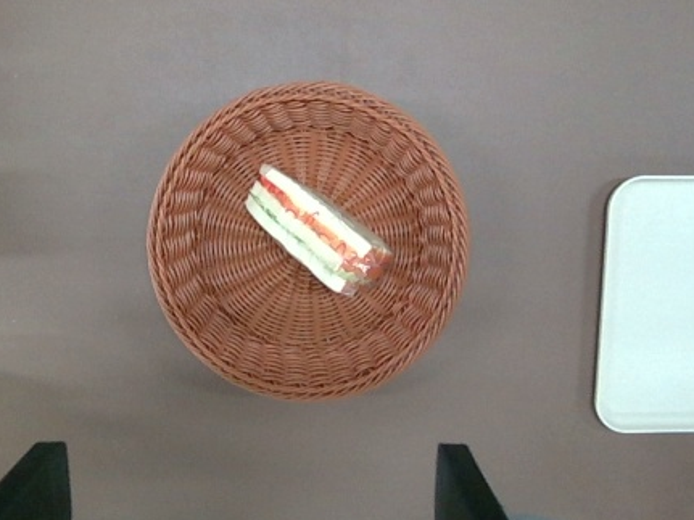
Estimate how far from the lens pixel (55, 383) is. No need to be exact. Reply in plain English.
The z-distance from the camera to pixel (55, 383) is 0.63 m.
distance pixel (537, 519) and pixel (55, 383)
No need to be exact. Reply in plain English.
Pixel (537, 519) and pixel (55, 383) sit about 0.53 m from each other.
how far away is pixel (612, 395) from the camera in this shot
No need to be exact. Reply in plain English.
The scene depth at pixel (612, 395) is 0.67 m.
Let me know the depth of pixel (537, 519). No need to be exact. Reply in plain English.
Relative to the camera, pixel (537, 519) sits at a depth of 0.68 m.
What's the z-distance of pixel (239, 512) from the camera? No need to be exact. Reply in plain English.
In camera coordinates, pixel (239, 512) has a depth of 0.66 m.
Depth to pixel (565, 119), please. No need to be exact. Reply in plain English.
Measured from the camera, pixel (565, 119) is 0.63 m away.
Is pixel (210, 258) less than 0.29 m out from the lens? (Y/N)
N
